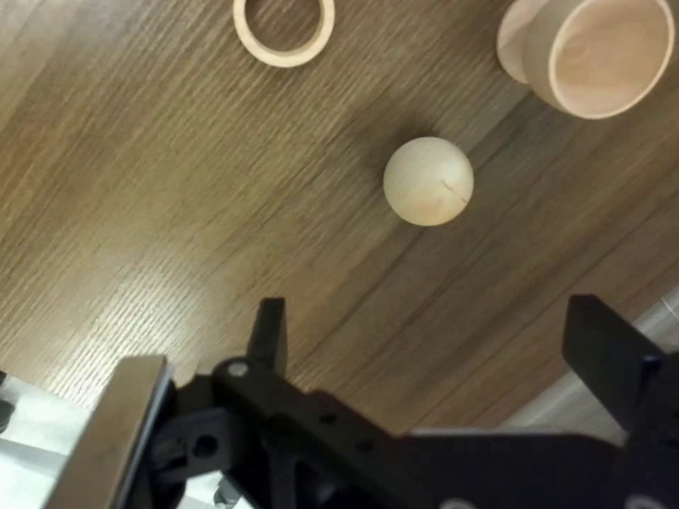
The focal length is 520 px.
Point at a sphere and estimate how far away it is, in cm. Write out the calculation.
Location: (428, 181)
Edges: (396, 149), (460, 213)
Apparent size = sqrt((460 - 396)**2 + (213 - 149)**2) = 91 px
True size ~ 4.1 cm
Distance = focal length * true size / apparent size = 520 * 4.1 / 91 = 23.4 cm
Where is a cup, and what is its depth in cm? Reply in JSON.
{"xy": [610, 56], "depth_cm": 19.8}
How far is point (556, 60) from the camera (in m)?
0.201
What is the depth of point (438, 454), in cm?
8.2
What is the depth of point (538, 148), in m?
0.265
